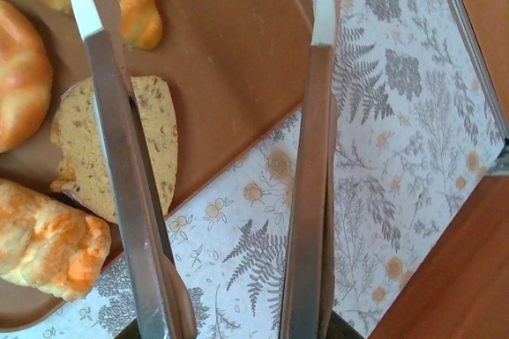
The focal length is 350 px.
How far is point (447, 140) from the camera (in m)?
0.45
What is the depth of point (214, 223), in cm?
31.2
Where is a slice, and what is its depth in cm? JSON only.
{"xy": [82, 180], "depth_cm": 23.5}
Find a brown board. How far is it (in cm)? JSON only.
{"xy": [231, 53], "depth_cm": 29.9}
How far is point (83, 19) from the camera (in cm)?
9.5
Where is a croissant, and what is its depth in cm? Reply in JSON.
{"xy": [8, 231], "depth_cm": 20.0}
